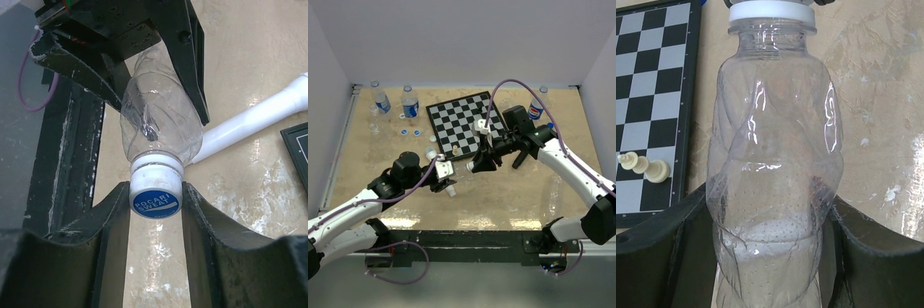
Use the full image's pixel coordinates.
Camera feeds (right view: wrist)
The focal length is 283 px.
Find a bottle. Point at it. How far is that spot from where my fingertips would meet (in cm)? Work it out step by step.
Where the fingertips would meet: pixel (767, 183), depth ≈ 14.8 cm
Bottle: pixel (776, 120), depth ≈ 8.9 cm
Forward = object depth - fingertip depth = 8.9 - 14.8 = -5.9 cm
Right of the fingertips ≈ 0.6 cm
Down from the fingertips ≈ -3.0 cm
Total distance = √(forward² + right² + down²) = √((-5.9)² + 0.6² + (-3.0)²) = 6.6 cm
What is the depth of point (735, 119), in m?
0.09
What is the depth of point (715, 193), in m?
0.09
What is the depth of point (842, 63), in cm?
33.7
